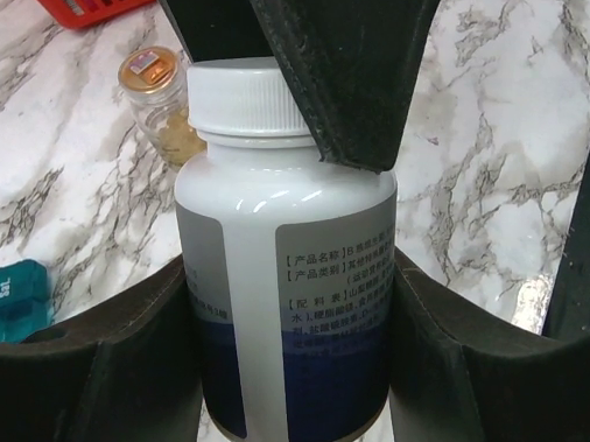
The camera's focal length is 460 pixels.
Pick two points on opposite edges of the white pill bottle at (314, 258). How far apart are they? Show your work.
Real span ≈ 4.5 cm
Opposite edges: (184, 258), (393, 258)
Apparent span = 393 − 184 = 209 px
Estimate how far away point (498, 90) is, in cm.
37.0
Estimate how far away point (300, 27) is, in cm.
7.3
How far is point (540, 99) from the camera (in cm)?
36.3
